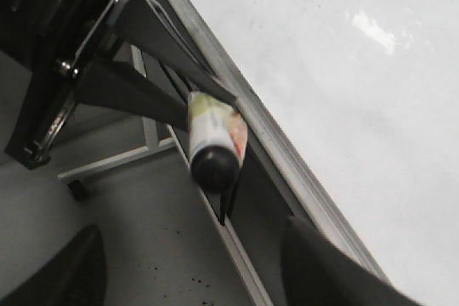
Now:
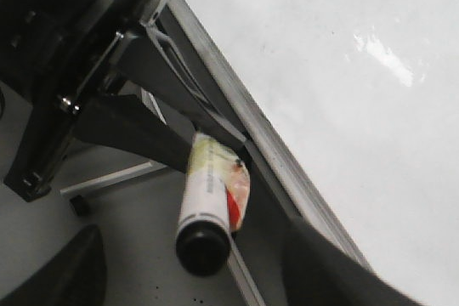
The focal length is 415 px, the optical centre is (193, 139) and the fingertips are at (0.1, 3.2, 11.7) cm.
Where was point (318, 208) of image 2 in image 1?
[306, 180]
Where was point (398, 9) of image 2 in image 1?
out of view
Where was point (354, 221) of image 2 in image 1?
[341, 192]
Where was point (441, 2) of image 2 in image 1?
out of view
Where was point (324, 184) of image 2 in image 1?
[311, 156]
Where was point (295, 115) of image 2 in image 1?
[283, 87]
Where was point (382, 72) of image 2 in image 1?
[367, 43]
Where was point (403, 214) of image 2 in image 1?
[389, 184]
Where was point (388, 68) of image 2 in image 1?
[373, 39]
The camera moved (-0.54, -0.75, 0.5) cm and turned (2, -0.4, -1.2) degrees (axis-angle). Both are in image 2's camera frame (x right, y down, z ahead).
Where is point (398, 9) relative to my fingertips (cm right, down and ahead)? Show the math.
In image 1: out of view, so can't triangulate
Estimated depth ≈ 27.5 cm
Right of the camera ≈ 13.4 cm
Down from the camera ≈ -8.5 cm
From the fingertips = (right, down, depth) − fingertips = (13.4, -8.5, 27.5) − (0.1, 3.2, 11.7) = (13.3, -11.7, 15.8) cm
Would the fingertips close on that exact spot? no
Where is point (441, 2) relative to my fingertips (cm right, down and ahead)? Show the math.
In image 1: out of view, so can't triangulate
Estimated depth ≈ 25.6 cm
Right of the camera ≈ 15.1 cm
Down from the camera ≈ -8.4 cm
From the fingertips = (right, down, depth) − fingertips = (15.1, -8.4, 25.6) − (0.1, 3.2, 11.7) = (15.0, -11.6, 13.9) cm
Would the fingertips close on that exact spot? no
